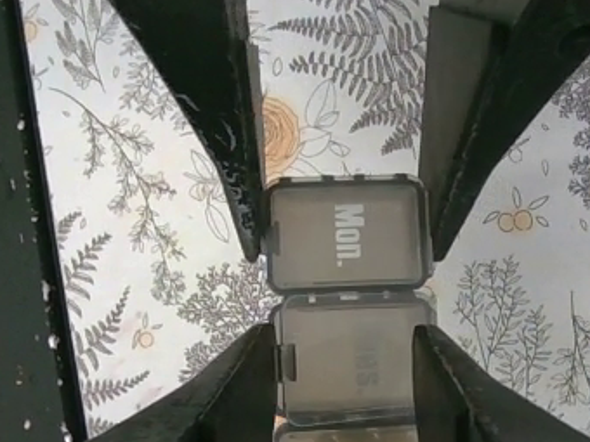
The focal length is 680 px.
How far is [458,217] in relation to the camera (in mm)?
157

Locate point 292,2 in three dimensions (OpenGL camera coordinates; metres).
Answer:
(-0.001, 0.110, -0.350)

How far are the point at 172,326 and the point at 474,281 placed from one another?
0.150 m

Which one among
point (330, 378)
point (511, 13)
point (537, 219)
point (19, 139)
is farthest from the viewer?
point (19, 139)

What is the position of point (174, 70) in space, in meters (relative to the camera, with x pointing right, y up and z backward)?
(-0.020, 0.025, -0.119)

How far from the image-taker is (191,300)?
342 millimetres

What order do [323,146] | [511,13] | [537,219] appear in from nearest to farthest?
1. [511,13]
2. [537,219]
3. [323,146]

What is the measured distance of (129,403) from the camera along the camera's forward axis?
341mm

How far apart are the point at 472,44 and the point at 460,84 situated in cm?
1.0

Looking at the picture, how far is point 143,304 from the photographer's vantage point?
0.346 metres

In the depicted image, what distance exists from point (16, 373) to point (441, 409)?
299 millimetres

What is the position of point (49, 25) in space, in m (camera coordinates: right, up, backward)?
(-0.128, 0.102, -0.371)

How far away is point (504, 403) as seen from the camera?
0.095m

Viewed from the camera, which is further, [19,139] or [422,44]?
[19,139]

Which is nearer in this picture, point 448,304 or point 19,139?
point 448,304

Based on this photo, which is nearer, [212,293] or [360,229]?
[360,229]

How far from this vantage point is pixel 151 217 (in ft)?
1.148

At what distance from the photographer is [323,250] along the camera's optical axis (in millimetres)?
161

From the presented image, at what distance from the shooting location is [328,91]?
1.122 ft

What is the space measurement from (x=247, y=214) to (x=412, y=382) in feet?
0.175

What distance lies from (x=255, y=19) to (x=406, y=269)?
0.751ft

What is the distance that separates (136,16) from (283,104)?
0.791ft

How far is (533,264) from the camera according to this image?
31.5 cm
